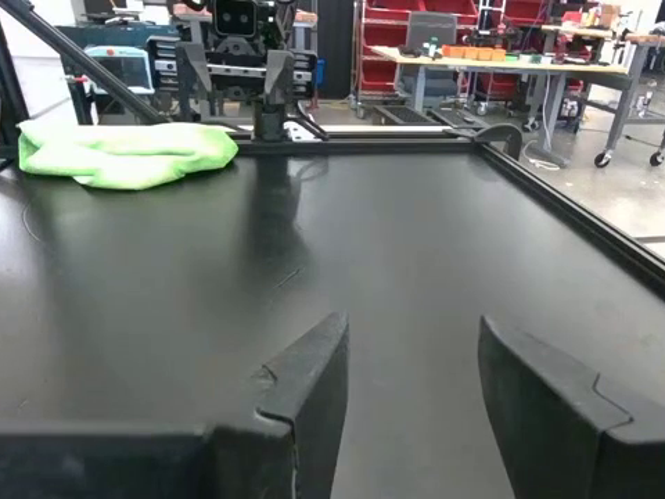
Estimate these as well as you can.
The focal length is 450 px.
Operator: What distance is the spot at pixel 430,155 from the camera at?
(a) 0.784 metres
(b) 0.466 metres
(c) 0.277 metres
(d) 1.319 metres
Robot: a
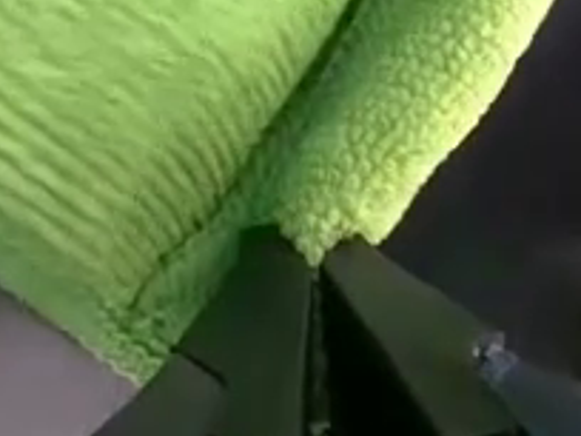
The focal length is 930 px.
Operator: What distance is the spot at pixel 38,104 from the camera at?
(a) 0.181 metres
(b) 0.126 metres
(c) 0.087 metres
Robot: c
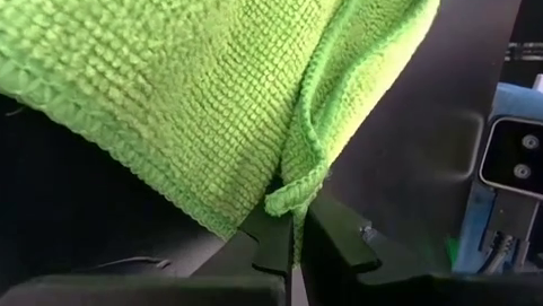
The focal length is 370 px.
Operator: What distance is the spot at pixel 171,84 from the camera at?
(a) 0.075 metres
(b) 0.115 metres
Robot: a
